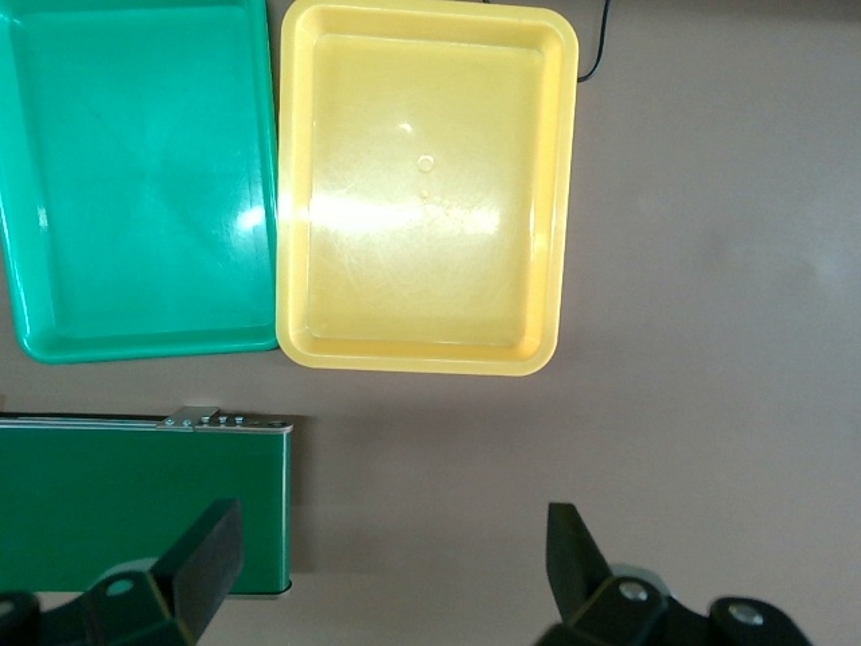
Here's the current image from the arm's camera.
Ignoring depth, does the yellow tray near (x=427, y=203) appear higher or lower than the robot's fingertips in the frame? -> higher
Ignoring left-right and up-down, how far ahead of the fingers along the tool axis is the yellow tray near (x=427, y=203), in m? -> 0.356
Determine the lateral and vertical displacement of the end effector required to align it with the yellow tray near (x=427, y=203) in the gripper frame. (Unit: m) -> 0.008 to the right, 0.136 up
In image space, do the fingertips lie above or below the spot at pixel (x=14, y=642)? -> above
